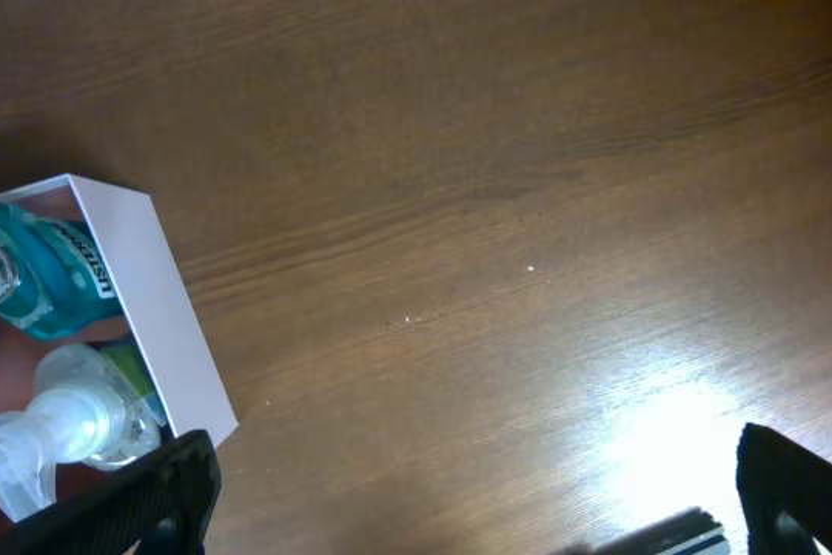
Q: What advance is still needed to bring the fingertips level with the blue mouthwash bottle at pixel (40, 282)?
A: Around 14.9 centimetres to go.
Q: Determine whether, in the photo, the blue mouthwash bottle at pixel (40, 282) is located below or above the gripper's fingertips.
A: In the photo, the blue mouthwash bottle at pixel (40, 282) is above the gripper's fingertips.
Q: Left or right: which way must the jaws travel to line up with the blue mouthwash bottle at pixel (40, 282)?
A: Going by the photo, left.
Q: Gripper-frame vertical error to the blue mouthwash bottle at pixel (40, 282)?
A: You'd move 3.4 centimetres down.
